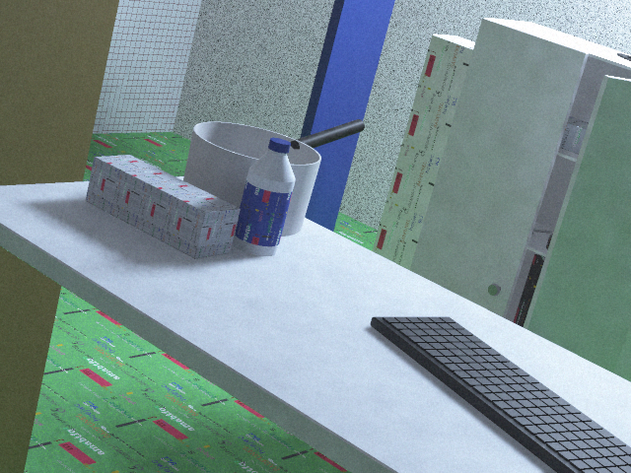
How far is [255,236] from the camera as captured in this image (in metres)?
1.800

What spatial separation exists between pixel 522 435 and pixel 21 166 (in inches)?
47.18

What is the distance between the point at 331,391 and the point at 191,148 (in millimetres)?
614

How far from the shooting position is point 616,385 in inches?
65.87

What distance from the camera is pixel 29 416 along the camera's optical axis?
100.06 inches

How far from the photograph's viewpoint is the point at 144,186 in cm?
177.4

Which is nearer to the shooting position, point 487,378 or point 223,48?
point 487,378

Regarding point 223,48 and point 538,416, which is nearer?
point 538,416

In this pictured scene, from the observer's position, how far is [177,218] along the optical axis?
5.714ft

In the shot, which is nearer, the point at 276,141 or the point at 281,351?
the point at 281,351

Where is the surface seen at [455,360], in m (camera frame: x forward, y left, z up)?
(1.568, -0.171, -0.152)

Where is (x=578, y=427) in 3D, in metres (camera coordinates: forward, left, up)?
(1.466, -0.301, -0.219)

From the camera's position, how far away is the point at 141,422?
3003mm

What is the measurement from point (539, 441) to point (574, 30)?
3.204 m

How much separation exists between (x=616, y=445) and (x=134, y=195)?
74.5cm

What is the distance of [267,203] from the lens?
178.6cm

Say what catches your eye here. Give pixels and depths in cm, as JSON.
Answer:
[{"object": "box", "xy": [163, 205], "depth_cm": 175.6}, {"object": "bottle", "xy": [265, 201], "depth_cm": 178.5}]

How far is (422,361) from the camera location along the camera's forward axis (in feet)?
5.136
